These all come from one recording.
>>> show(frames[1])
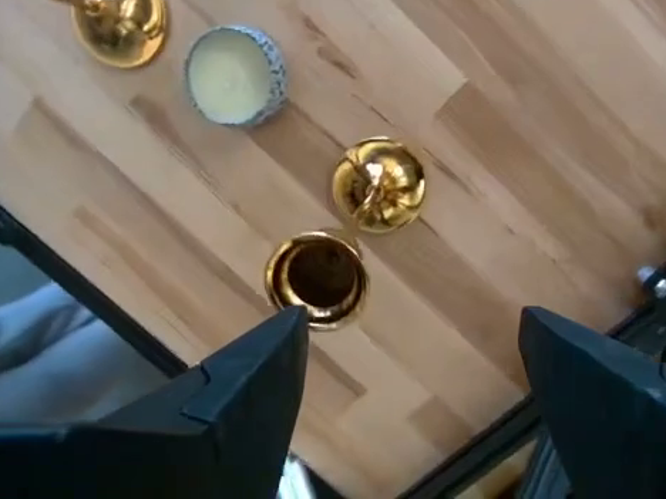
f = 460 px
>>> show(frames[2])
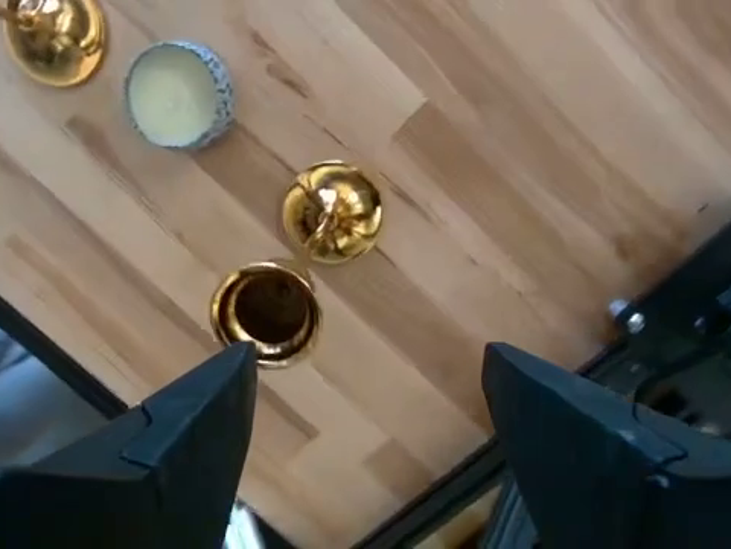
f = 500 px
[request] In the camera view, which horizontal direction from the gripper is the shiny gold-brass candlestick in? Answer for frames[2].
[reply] left
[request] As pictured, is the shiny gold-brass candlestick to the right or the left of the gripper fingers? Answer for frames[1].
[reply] left
